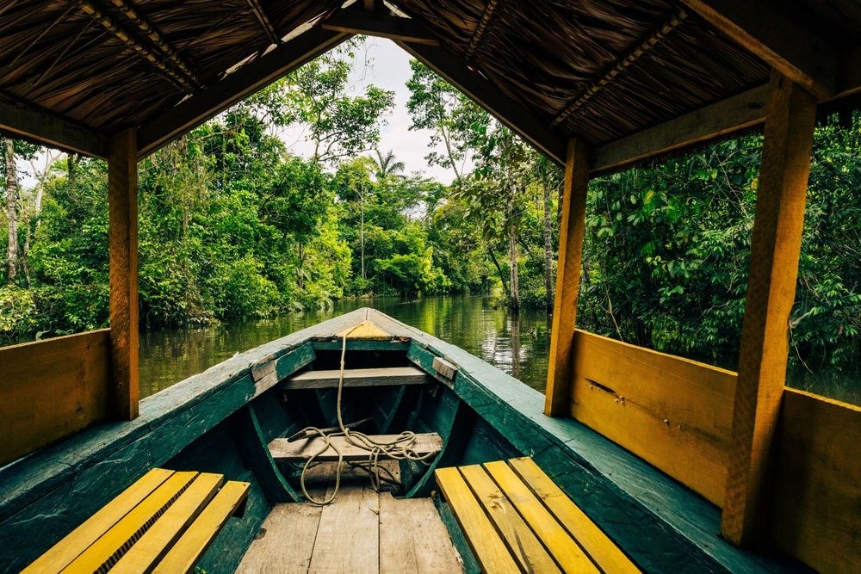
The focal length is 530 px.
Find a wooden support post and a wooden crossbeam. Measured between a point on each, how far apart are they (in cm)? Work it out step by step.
Wooden support post: at (770, 305), depth ≈ 136.0 cm
Wooden crossbeam: at (234, 88), depth ≈ 211.3 cm
Offset in the image plane ≈ 185.9 cm
Depth offset = 211.3 - 136.0 = 75.3 cm
Distance = sqrt(offset in the image plane^2 + depth offset^2) = sqrt(185.9^2 + 75.3^2) = 200.6 cm
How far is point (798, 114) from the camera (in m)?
1.33
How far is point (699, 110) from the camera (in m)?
1.66
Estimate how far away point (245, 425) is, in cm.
260.2
